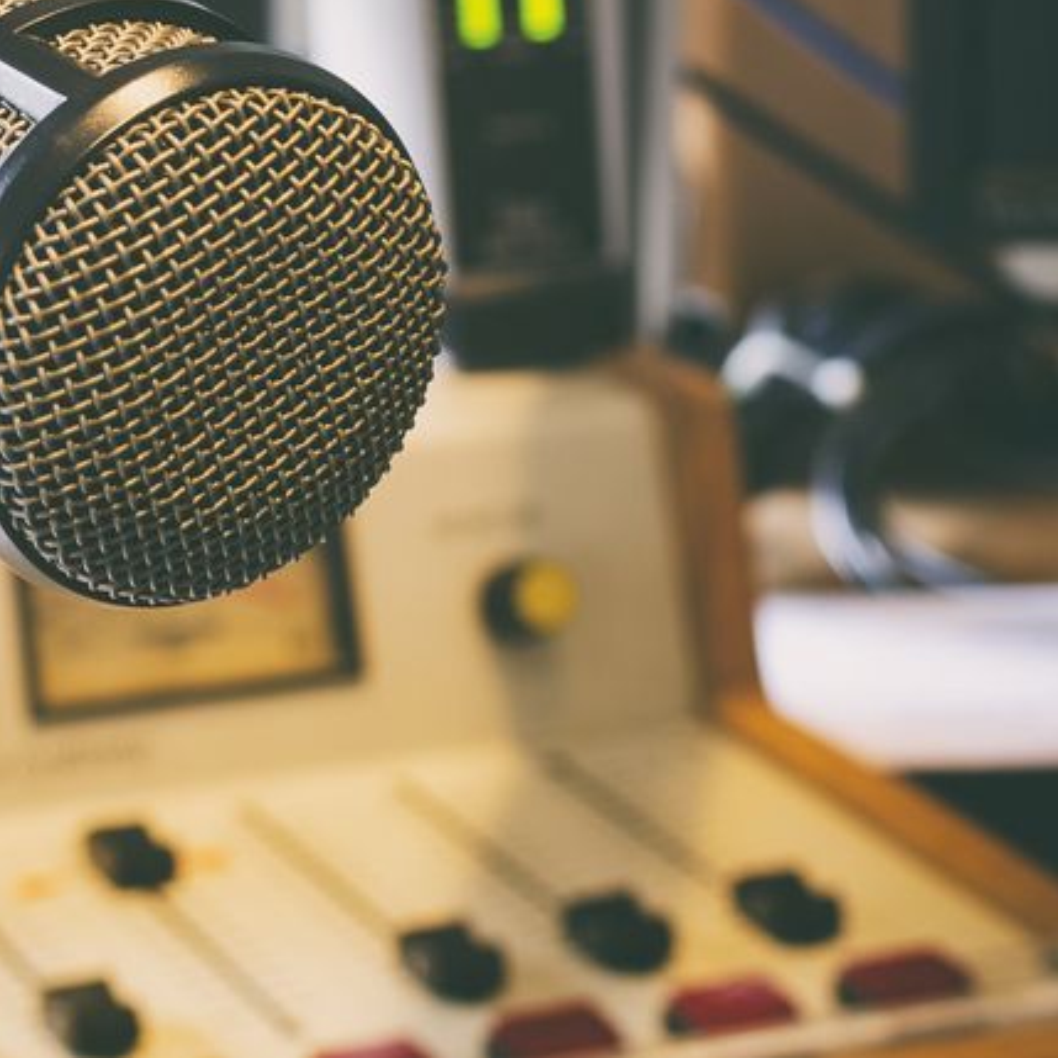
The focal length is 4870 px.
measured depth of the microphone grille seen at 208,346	59.9 cm.
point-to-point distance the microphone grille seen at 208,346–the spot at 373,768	53.9 cm.
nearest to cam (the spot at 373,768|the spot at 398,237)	The spot at 398,237.
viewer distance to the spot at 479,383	117.8 cm.
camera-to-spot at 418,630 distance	113.7 cm.
